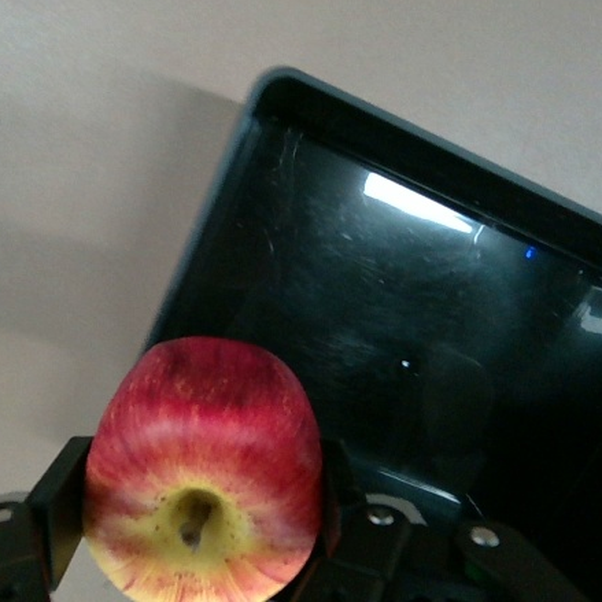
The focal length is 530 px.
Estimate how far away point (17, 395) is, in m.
0.356
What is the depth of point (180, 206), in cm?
32.7
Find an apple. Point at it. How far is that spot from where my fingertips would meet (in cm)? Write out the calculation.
Where the fingertips would meet: at (205, 479), depth ≈ 16.4 cm
Apple: at (205, 464), depth ≈ 13.0 cm
Forward = object depth - fingertip depth = 13.0 - 16.4 = -3.4 cm
Right of the fingertips ≈ 0.2 cm
Down from the fingertips ≈ -1.7 cm
Distance = √(forward² + right² + down²) = √((-3.4)² + 0.2² + (-1.7)²) = 3.8 cm
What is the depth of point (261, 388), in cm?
14.5
